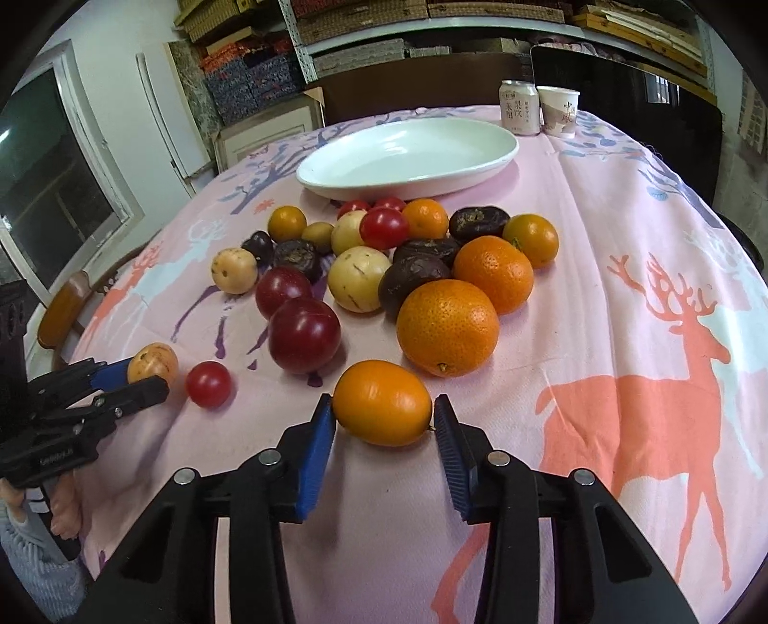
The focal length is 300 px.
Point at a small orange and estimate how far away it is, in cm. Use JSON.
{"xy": [383, 402], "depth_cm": 10.9}
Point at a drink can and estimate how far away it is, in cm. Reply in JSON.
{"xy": [519, 113], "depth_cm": 32.8}
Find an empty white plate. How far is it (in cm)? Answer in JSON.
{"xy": [408, 156], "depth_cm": 33.5}
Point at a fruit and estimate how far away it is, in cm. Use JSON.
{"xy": [152, 363], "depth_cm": 14.5}
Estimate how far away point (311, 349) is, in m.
0.142
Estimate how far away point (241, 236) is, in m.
0.300
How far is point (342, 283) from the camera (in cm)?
16.9
